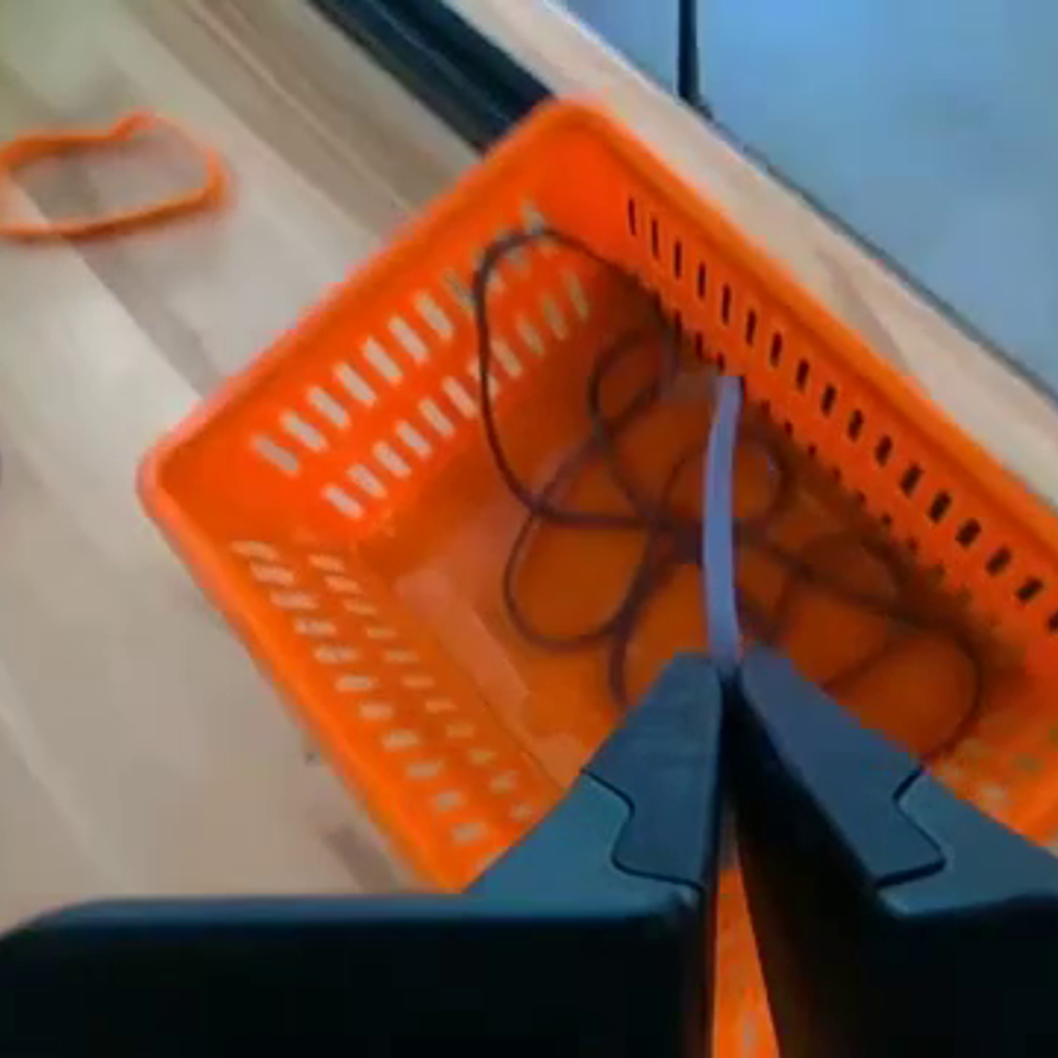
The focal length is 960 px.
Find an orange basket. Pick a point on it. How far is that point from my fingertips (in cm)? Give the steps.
Where the fingertips would meet: pixel (738, 689), depth: about 10.9 cm
Orange basket: pixel (392, 501), depth: about 22.0 cm
Forward = object depth - fingertip depth = 22.0 - 10.9 = 11.1 cm
Right of the fingertips: about -6.9 cm
Down from the fingertips: about -2.4 cm
Total distance = sqrt(forward^2 + right^2 + down^2) = sqrt(11.1^2 + (-6.9)^2 + (-2.4)^2) = 13.3 cm
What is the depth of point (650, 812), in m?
0.067
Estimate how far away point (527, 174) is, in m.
0.184
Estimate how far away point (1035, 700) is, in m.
0.177
